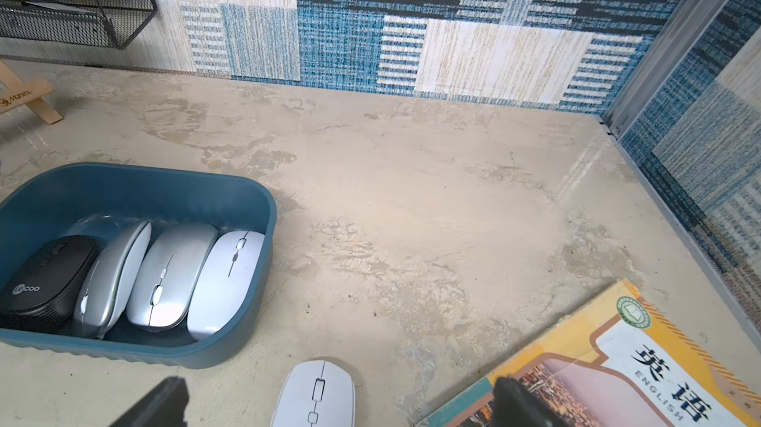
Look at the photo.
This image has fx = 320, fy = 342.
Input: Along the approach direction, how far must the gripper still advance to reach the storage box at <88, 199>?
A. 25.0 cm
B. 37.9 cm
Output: A
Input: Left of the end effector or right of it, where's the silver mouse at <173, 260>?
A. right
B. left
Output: B
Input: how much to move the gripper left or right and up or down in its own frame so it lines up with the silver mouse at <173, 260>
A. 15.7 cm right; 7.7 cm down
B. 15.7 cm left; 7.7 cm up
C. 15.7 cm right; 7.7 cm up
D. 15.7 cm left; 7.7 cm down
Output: D
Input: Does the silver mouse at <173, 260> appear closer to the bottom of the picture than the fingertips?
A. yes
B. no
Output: B
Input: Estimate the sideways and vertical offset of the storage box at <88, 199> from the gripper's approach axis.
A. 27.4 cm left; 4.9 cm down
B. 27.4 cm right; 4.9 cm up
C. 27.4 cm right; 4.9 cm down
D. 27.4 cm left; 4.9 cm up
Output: A
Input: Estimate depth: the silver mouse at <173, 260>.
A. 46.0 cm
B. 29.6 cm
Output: B
